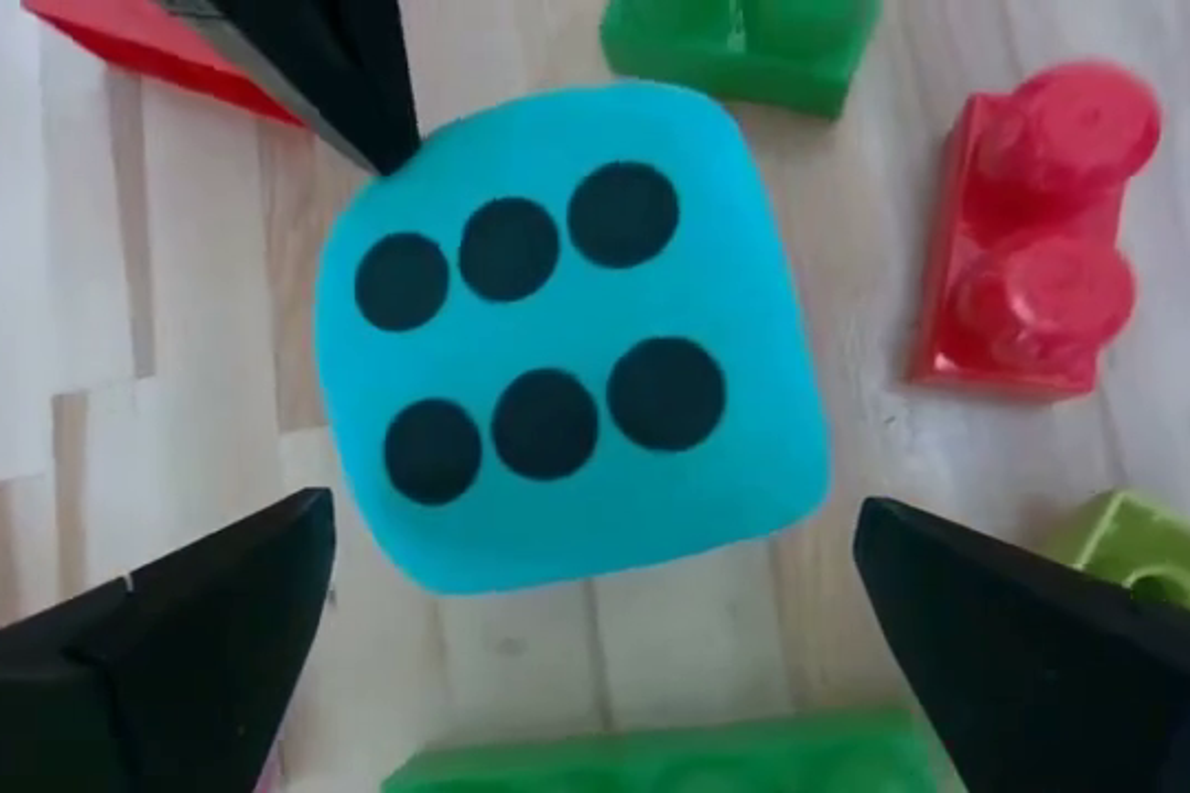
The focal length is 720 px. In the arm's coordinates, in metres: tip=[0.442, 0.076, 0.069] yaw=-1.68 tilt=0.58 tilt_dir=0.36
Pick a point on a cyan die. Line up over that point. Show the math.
Cyan die: pixel (567, 377)
Where the gripper would land: (602, 521)
Gap right in the image: about -0.003 m
Gap up in the image: about 0.021 m
Image right, in the arm's axes = (cos(yaw), sin(yaw)) = (cos(-1.68), sin(-1.68)) = (-0.109, -0.994)
Image up, in the arm's axes = (-sin(yaw), cos(yaw)) = (0.994, -0.109)
Move = gap right * image right + gap up * image up = -0.003 * (-0.109, -0.994) + 0.021 * (0.994, -0.109) = (0.021, 0.001) m
Goal = tip + move = (0.442, 0.076) + (0.021, 0.001) = (0.463, 0.077) m
Length of the move = sqrt(0.021^2 + 0.001^2) = 0.021 m
Lined up already (within 0.02 m)? 0.021 >= 0.02, so no
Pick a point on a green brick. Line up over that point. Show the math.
Green brick: pixel (759, 51)
Where the gripper would land: (602, 521)
Gap right in the image: about 0.029 m
Gap up in the image: about 0.108 m
Image right, in the arm's axes = (cos(yaw), sin(yaw)) = (cos(-1.68), sin(-1.68)) = (-0.109, -0.994)
Image up, in the arm's axes = (-sin(yaw), cos(yaw)) = (0.994, -0.109)
Move = gap right * image right + gap up * image up = 0.029 * (-0.109, -0.994) + 0.108 * (0.994, -0.109) = (0.104, -0.041) m
Goal = tip + move = (0.442, 0.076) + (0.104, -0.041) = (0.546, 0.035) m
Length of the move = sqrt(0.104^2 + (-0.041)^2) = 0.112 m
Lined up already (within 0.02 m)? 0.112 >= 0.02, so no
